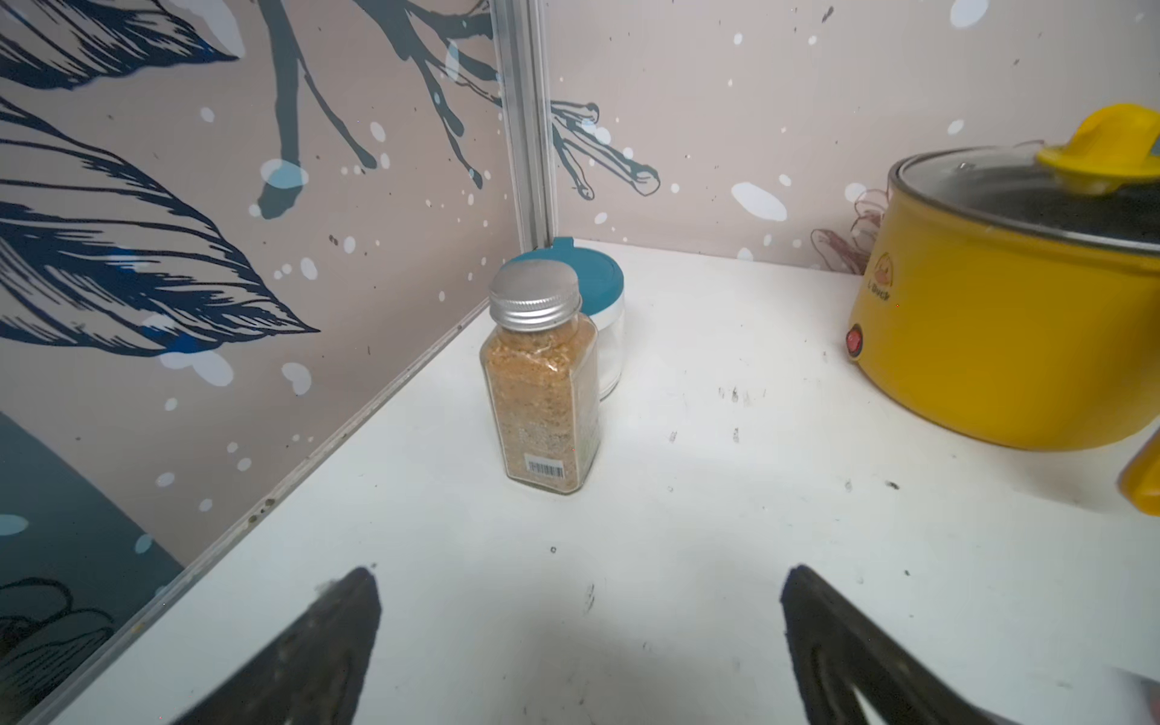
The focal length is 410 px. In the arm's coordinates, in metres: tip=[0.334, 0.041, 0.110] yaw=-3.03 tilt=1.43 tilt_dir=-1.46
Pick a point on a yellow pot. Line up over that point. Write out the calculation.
Yellow pot: pixel (1005, 318)
Spot straight below the gripper: below the picture
Error right in the picture ≈ 0.215 m
Error up in the picture ≈ 0.128 m
Picture right, in the arm's axes = (cos(yaw), sin(yaw)) = (cos(-3.03), sin(-3.03)) = (-0.994, -0.111)
Picture up, in the arm's axes = (-sin(yaw), cos(yaw)) = (0.111, -0.994)
Move = error right · picture right + error up · picture up = 0.215 · (-0.994, -0.111) + 0.128 · (0.111, -0.994) = (-0.200, -0.151) m
Goal = tip + move = (0.334, 0.041) + (-0.200, -0.151) = (0.134, -0.110) m
Distance to move = √((-0.200)² + (-0.151)²) = 0.251 m
Already lined up (within 0.02 m)? 0.251 ≥ 0.02, so no
